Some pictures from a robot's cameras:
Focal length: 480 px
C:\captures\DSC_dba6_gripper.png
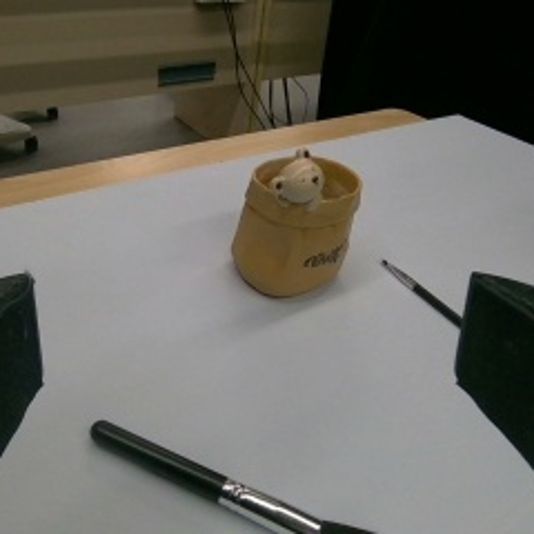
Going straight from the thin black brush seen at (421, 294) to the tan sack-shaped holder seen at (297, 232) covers 11.8 cm.
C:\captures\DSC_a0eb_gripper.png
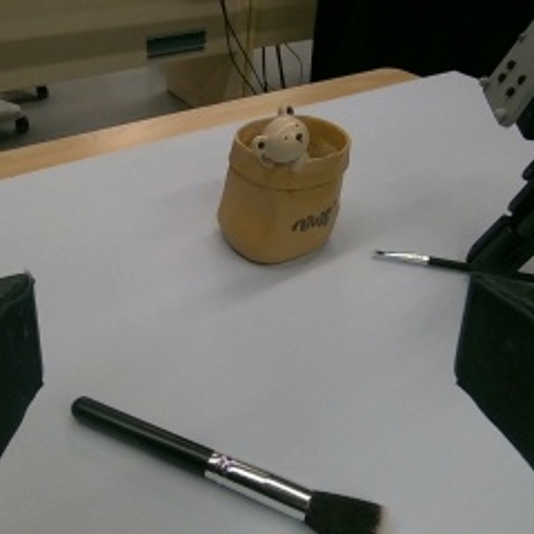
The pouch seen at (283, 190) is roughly 7.5 cm across.
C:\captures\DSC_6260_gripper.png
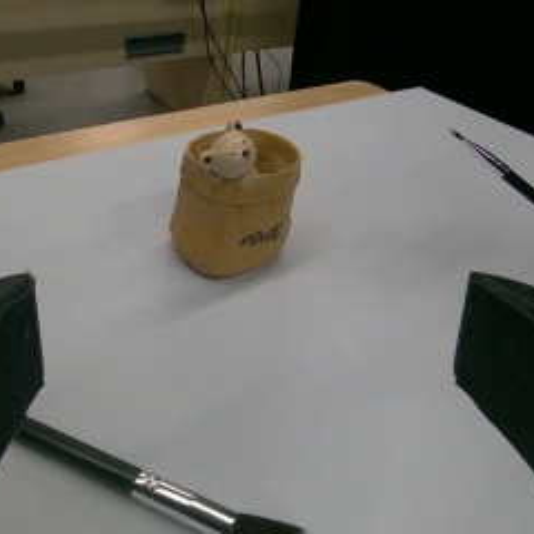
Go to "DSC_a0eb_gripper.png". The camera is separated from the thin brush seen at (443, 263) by 33.2 cm.
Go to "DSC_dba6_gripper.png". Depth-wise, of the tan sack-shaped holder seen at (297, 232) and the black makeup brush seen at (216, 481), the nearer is the black makeup brush.
